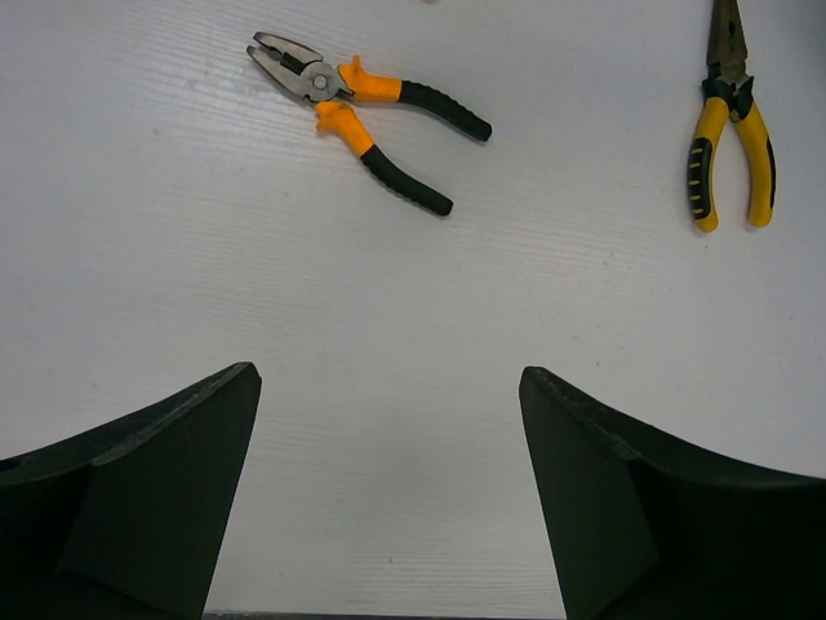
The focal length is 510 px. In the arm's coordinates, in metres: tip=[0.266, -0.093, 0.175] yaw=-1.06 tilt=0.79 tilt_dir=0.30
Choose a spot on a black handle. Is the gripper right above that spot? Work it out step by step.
Black handle: at (420, 96)
Where the gripper would land: (345, 315)
Offset right in the image ≈ 0.043 m
Offset up in the image ≈ 0.125 m
Image right, in the arm's axes = (cos(yaw), sin(yaw)) = (cos(-1.06), sin(-1.06)) = (0.489, -0.872)
Image up, in the arm's axes = (-sin(yaw), cos(yaw)) = (0.872, 0.489)
Move = offset right × image right + offset up × image up = 0.043 × (0.489, -0.872) + 0.125 × (0.872, 0.489) = (0.130, 0.024) m
New position = tip + move = (0.266, -0.093) + (0.130, 0.024) = (0.396, -0.069) m
Length of the move = √(0.130² + 0.024²) = 0.132 m
Lined up (within 0.02 m)? 0.132 ≥ 0.02, so no
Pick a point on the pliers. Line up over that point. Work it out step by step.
Pliers: at (291, 63)
Where the gripper would land: (345, 315)
Offset right in the image ≈ -0.029 m
Offset up in the image ≈ 0.139 m
Image right, in the arm's axes = (cos(yaw), sin(yaw)) = (cos(-1.06), sin(-1.06)) = (0.489, -0.872)
Image up, in the arm's axes = (-sin(yaw), cos(yaw)) = (0.872, 0.489)
Move = offset right × image right + offset up × image up = -0.029 × (0.489, -0.872) + 0.139 × (0.872, 0.489) = (0.107, 0.093) m
New position = tip + move = (0.266, -0.093) + (0.107, 0.093) = (0.373, 0.000) m
Length of the move = √(0.107² + 0.093²) = 0.142 m
Already lined up (within 0.02 m)? 0.142 ≥ 0.02, so no
